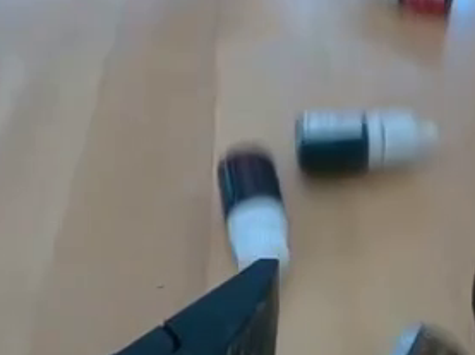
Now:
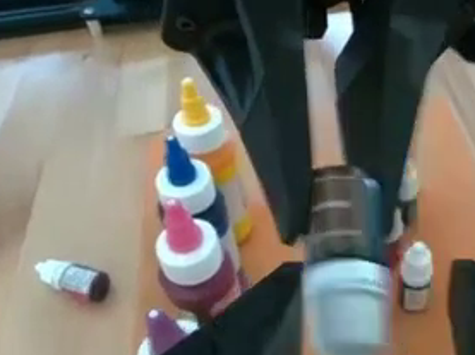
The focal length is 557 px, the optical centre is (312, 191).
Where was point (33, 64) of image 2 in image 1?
out of view
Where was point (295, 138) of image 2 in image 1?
moved
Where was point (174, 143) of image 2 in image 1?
out of view
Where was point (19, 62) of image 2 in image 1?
out of view
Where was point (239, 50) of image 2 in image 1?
out of view
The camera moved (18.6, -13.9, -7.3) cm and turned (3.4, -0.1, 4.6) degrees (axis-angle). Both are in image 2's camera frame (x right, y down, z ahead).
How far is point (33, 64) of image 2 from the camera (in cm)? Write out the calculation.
In image 1: out of view, so can't triangulate
Depth by eye ≈ 53.8 cm
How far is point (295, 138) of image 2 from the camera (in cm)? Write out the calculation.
In image 1: it moved, so can't triangulate
Depth by eye ≈ 13.0 cm
